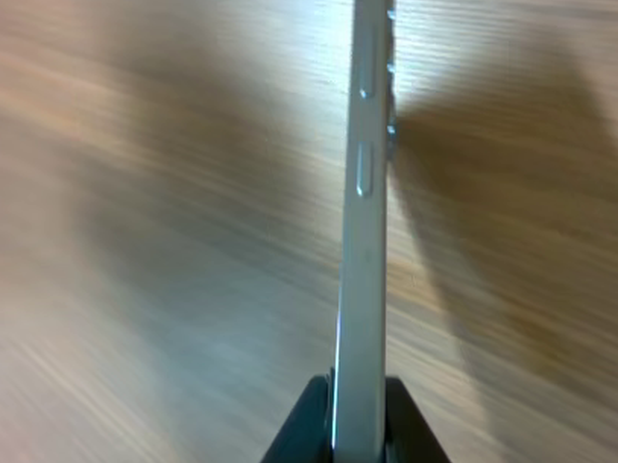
[INFO] estimated depth of the point at [547, 85]: 0.137 m
[INFO] straight-line distance the point at [100, 437] to the point at [360, 84]: 0.290 m
[INFO] the point at [100, 437] depth from viewpoint: 0.303 m
[INFO] range to the point at [333, 146]: 0.184 m
[INFO] front-most of the point at [353, 381], the point at [316, 348]: the point at [353, 381]
